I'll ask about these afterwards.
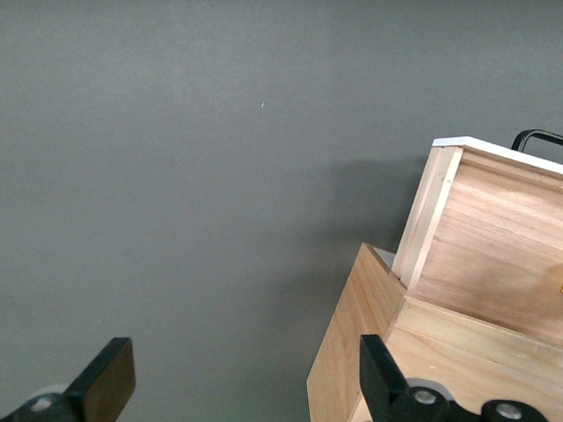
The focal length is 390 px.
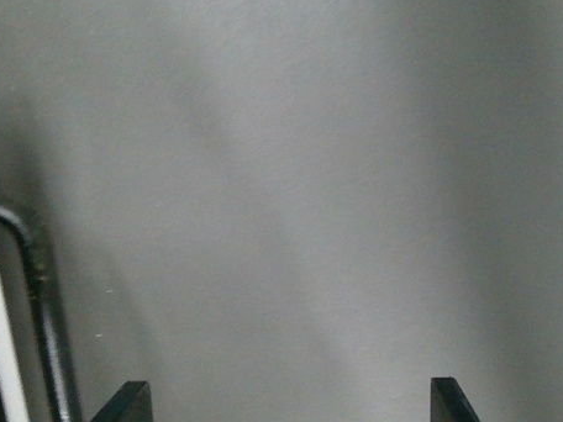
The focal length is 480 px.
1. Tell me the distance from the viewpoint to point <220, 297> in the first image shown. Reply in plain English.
Approximately 62.1 cm.
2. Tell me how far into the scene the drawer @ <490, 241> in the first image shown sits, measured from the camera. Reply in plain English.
Roughly 47.1 cm.
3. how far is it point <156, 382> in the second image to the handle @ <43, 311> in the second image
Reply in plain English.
My estimate is 18.1 cm.
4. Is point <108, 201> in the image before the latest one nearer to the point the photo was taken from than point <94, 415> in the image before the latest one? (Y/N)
N
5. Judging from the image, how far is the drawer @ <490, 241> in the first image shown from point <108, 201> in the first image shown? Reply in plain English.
Somewhere around 53.1 cm.
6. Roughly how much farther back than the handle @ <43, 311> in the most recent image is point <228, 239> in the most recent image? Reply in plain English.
by 14.9 cm
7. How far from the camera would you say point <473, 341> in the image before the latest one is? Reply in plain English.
Maybe 40.1 cm.
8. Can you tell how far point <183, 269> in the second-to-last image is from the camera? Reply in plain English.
The camera is 61.1 cm from point <183, 269> in the second-to-last image.
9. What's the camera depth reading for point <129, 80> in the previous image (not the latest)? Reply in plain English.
It's about 55.2 cm away.
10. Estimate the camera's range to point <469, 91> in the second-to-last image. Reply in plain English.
It's 55.6 cm away.
